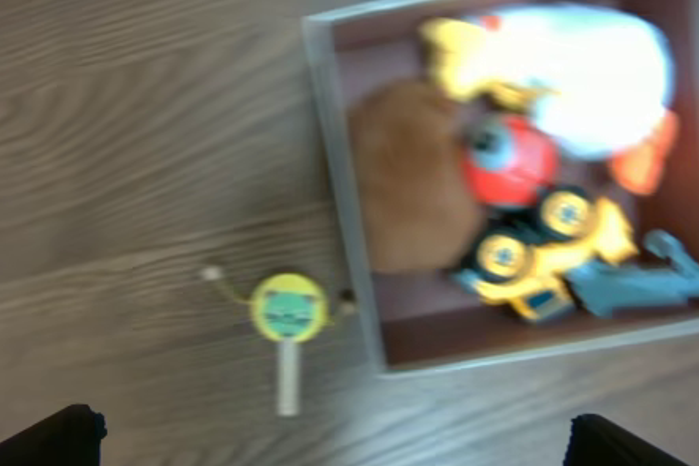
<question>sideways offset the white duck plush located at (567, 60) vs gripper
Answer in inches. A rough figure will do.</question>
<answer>For the white duck plush located at (567, 60): 5 inches to the right.</answer>
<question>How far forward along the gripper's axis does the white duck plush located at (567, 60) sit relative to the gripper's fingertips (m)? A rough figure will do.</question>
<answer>Roughly 0.23 metres ahead of the tips.</answer>
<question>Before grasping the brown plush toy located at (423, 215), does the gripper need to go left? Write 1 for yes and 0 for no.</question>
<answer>0</answer>
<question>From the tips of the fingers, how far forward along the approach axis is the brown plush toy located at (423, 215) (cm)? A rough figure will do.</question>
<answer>18 centimetres or so.</answer>
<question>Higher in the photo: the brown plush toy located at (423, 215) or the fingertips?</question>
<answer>In the photo, the brown plush toy located at (423, 215) appears higher than the fingertips.</answer>
